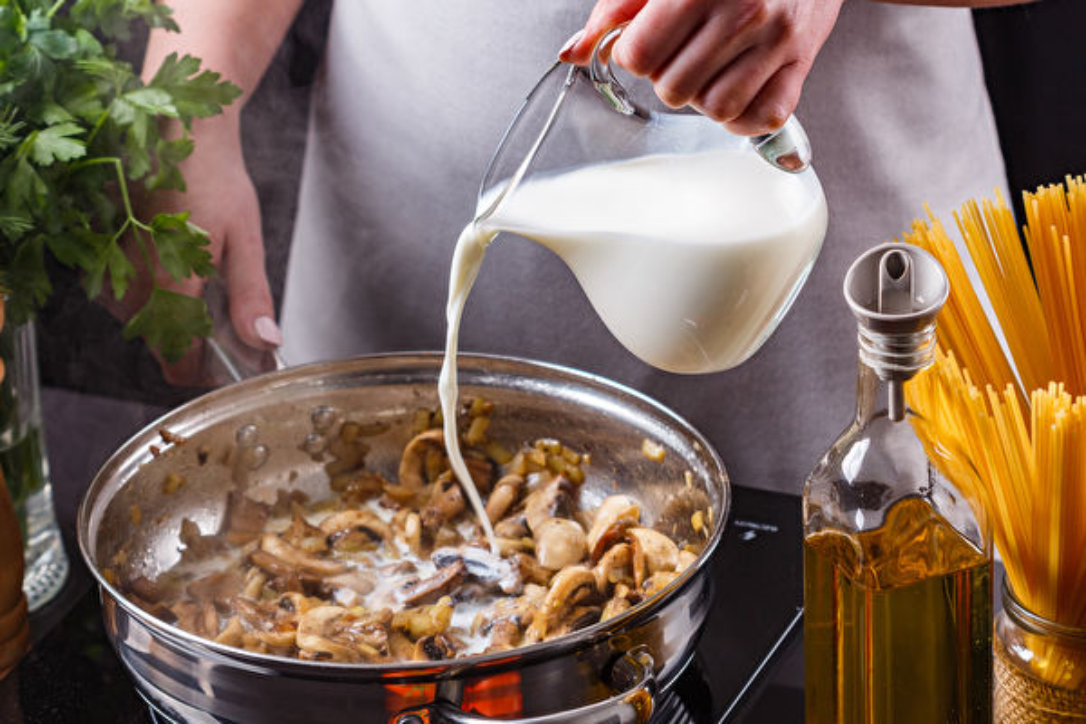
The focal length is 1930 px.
Input: Please compare the sliced mushroom seen at <341, 636> and the metal pour spout and say which is nearer to the camera.
Output: the metal pour spout
Input: What is the true length of the glass pitcher handle seen at <766, 145>, not its size in pixels, in cm?
Output: 9.1 centimetres
